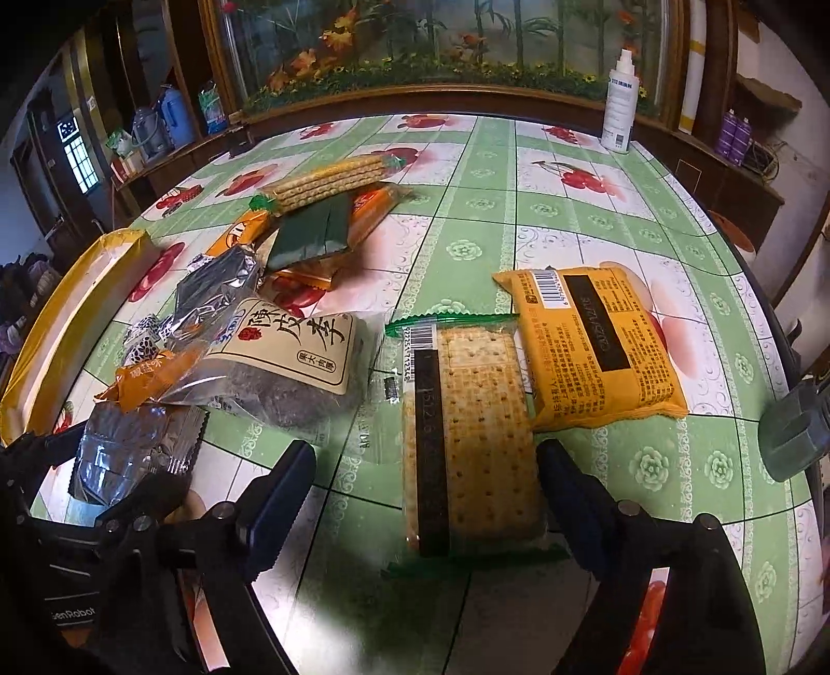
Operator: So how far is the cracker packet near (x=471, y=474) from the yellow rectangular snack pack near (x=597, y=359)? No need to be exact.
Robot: 72mm
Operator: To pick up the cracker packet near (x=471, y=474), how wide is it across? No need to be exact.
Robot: 45mm
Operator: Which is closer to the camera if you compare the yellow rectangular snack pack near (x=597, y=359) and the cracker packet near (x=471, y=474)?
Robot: The cracker packet
